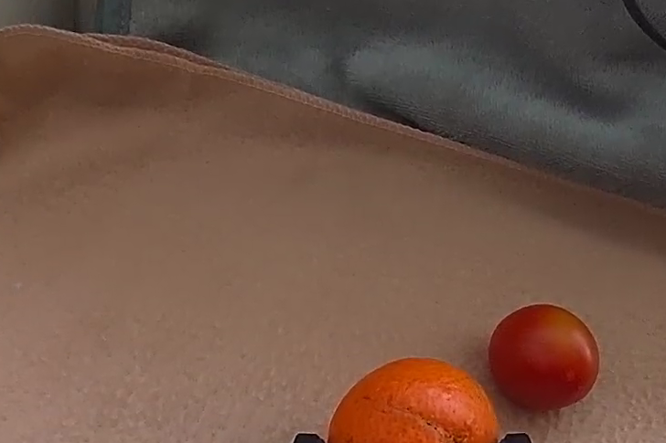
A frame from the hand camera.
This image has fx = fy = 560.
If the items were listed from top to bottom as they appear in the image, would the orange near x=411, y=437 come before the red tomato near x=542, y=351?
no

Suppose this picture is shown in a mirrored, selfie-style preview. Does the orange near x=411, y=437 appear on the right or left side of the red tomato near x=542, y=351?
right

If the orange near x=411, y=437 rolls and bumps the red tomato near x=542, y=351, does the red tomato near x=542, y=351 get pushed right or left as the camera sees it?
right

